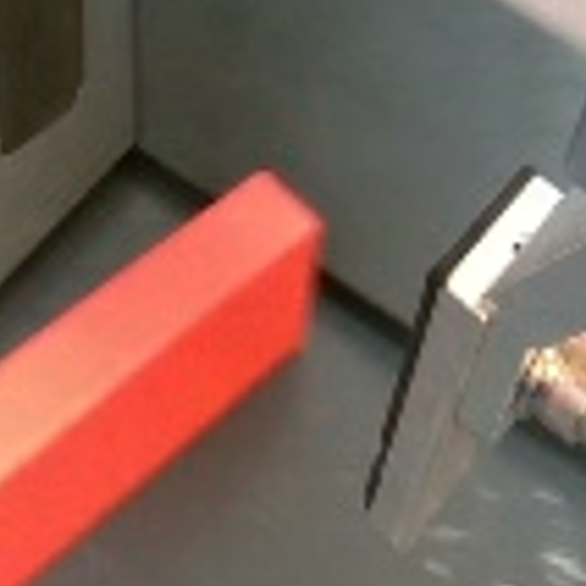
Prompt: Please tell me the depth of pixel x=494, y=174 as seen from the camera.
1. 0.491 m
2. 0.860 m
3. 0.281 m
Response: 3. 0.281 m

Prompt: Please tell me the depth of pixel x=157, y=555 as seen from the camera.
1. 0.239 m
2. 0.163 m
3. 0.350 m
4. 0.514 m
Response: 1. 0.239 m

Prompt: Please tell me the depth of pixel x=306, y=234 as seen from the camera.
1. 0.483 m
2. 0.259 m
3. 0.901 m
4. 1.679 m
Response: 2. 0.259 m

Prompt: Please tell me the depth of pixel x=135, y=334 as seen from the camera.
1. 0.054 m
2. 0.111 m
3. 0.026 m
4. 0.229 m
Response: 4. 0.229 m

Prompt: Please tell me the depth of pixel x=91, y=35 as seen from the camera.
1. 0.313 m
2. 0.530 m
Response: 1. 0.313 m

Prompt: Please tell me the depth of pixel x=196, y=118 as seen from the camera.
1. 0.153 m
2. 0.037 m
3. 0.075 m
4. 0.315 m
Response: 4. 0.315 m

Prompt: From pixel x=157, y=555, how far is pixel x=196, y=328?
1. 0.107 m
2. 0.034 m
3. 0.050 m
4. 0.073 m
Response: 3. 0.050 m

